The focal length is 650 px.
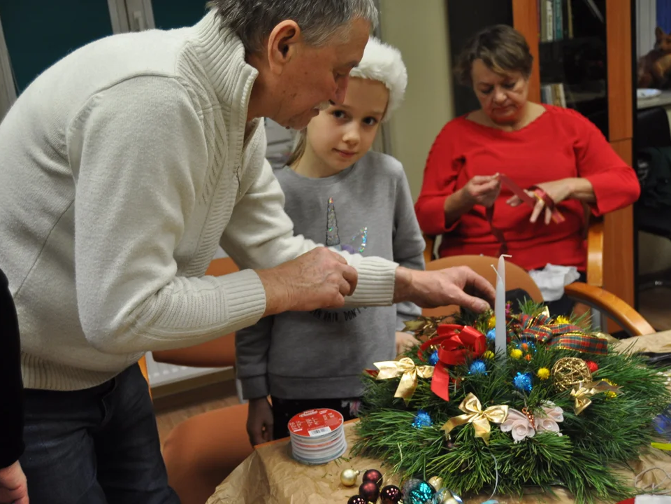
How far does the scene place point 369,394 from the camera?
1066mm

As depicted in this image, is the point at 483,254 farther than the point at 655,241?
No

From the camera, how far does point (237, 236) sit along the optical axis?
1.28 metres

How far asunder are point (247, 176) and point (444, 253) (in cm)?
146

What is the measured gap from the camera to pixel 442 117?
3.37 metres

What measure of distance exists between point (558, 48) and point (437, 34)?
0.59 m

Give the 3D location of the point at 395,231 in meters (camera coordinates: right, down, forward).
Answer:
(0.14, -0.05, 1.56)

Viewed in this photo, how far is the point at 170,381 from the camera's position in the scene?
3096 mm

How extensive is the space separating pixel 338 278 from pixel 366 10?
420 mm

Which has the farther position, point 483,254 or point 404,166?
point 404,166

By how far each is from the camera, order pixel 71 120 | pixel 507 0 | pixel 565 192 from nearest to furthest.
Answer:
pixel 71 120 → pixel 565 192 → pixel 507 0

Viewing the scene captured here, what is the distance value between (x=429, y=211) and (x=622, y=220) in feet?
4.25

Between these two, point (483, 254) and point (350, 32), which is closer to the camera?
point (350, 32)

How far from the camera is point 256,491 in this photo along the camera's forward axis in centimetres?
102

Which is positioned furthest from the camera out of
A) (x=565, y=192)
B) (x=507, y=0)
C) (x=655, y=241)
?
(x=655, y=241)

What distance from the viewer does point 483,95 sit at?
2.39 m

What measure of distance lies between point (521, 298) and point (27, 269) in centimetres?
90

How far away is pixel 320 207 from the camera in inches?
57.0

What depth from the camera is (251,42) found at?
36.7 inches

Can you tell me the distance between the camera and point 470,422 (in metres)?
0.90

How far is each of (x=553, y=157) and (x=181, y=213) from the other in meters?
1.80

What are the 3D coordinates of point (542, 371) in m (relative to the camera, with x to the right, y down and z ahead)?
(0.30, 0.17, 0.95)

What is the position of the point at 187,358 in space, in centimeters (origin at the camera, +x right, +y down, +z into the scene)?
(-46, 33, 199)
